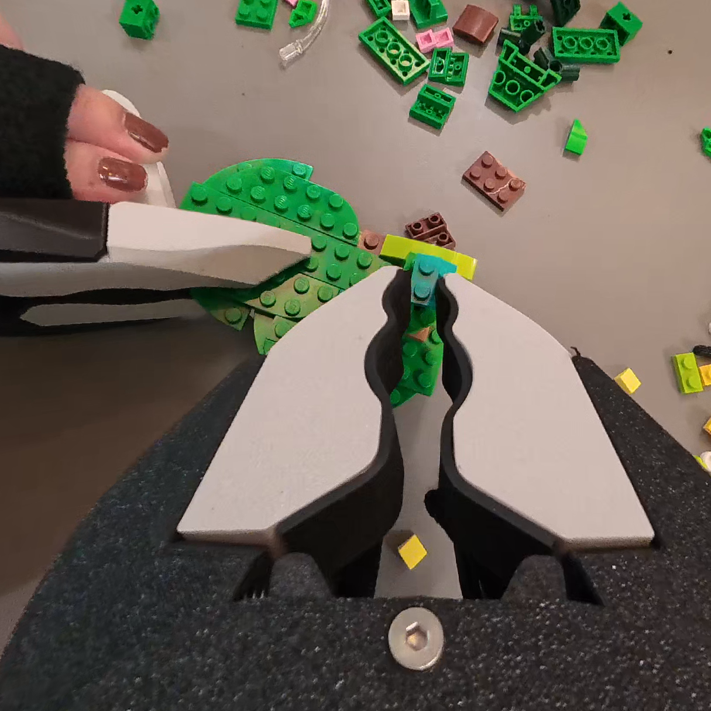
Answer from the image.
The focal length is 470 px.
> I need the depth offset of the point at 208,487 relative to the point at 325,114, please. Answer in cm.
-13.2cm.
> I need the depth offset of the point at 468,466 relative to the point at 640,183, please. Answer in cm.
-12.1cm.
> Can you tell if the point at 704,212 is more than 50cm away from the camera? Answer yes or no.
No.
